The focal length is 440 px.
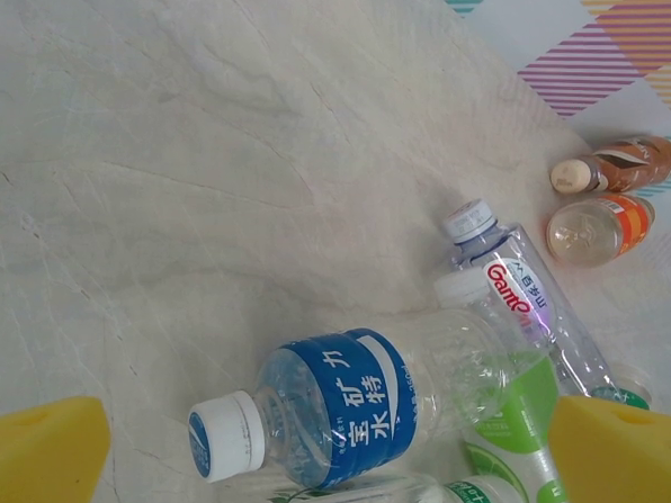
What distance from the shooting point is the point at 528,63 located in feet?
1.57

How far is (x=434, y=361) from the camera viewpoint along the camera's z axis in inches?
8.25

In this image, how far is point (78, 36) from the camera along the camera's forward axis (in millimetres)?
218

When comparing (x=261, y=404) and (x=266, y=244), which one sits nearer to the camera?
(x=261, y=404)

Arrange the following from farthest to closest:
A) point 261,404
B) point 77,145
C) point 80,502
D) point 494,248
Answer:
point 494,248
point 77,145
point 261,404
point 80,502

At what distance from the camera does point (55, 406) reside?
8.2 cm

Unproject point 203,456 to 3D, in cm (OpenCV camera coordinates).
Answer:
(-5.0, 7.7, 16.4)

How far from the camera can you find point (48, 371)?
0.17 meters

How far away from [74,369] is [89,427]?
4.43 inches

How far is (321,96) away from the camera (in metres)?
0.30

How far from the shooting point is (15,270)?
0.18 meters

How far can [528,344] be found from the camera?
0.27 m

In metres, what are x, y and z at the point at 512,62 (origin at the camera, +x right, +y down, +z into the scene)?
(0.192, -0.205, 0.481)

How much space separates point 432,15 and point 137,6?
277 millimetres

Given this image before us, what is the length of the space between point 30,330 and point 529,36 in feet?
1.62

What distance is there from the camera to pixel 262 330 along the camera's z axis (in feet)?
0.76

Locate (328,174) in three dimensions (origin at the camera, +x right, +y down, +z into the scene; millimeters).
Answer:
(-5, -49, 286)

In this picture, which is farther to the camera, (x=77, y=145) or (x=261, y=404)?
(x=77, y=145)

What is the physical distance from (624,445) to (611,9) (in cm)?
47.6

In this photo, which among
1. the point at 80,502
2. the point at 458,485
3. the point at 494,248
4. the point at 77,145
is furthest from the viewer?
the point at 494,248

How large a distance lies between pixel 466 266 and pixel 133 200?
0.21 metres

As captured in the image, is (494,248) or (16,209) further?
(494,248)

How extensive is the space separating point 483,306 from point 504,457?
0.09 meters
